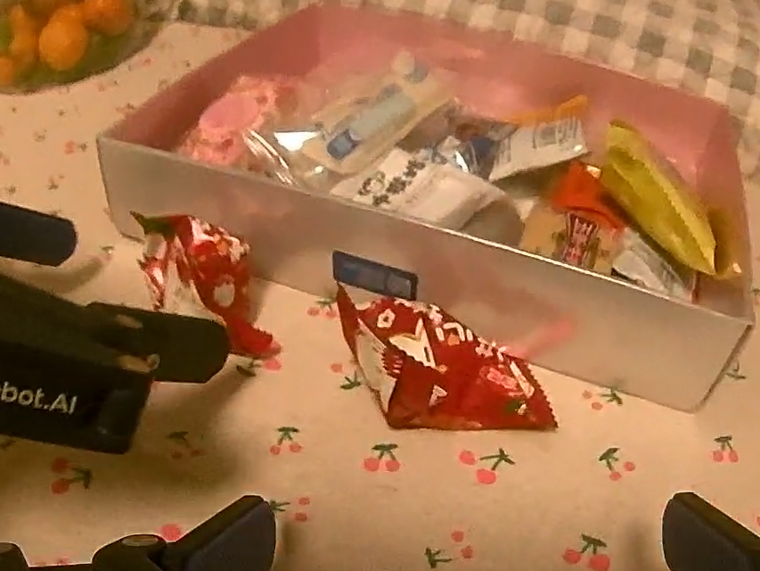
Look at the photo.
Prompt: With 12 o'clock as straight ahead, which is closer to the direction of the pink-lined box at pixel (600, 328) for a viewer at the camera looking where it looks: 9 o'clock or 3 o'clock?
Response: 3 o'clock

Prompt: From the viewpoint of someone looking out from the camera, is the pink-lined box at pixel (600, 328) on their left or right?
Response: right

